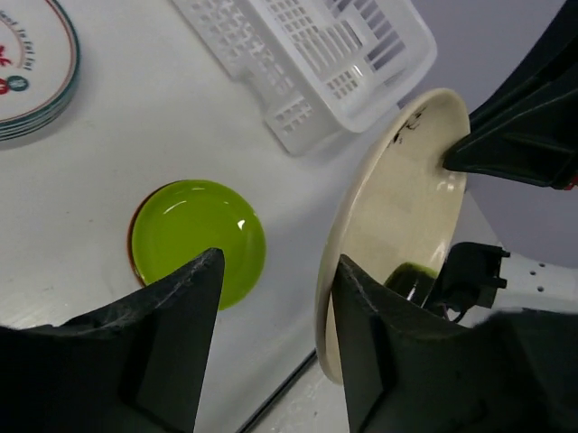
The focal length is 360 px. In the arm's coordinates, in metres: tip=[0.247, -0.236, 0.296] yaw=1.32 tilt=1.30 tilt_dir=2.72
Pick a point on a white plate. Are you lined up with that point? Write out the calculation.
White plate: pixel (396, 218)
Going straight down, the gripper lands at: (145, 316)
Gap right in the picture ≈ 0.080 m
Gap up in the picture ≈ 0.037 m
Picture right, in the arm's axes = (cos(yaw), sin(yaw)) = (cos(1.32), sin(1.32)) = (0.248, 0.969)
Picture up, in the arm's axes = (-sin(yaw), cos(yaw)) = (-0.969, 0.248)
Move = gap right × picture right + gap up × picture up = 0.080 × (0.248, 0.969) + 0.037 × (-0.969, 0.248) = (-0.016, 0.087) m
Target = tip + move = (0.247, -0.236) + (-0.016, 0.087) = (0.231, -0.149) m
Length of the move = √((-0.016)² + 0.087²) = 0.088 m
Lined up (within 0.02 m)? 0.088 ≥ 0.02, so no
